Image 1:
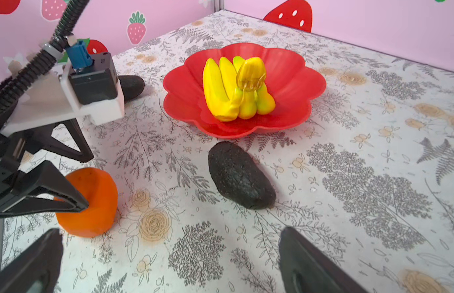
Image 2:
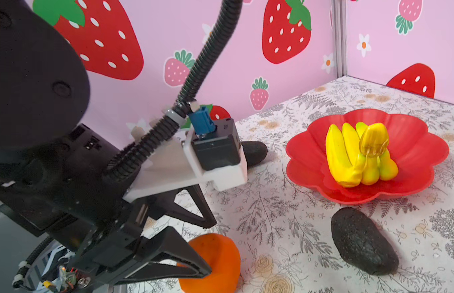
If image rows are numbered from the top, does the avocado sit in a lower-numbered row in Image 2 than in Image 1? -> no
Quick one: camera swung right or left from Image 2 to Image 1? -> right
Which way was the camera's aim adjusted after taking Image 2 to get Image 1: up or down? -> down
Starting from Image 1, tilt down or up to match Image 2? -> up
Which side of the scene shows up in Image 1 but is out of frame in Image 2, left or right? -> right
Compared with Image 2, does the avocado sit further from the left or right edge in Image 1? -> right
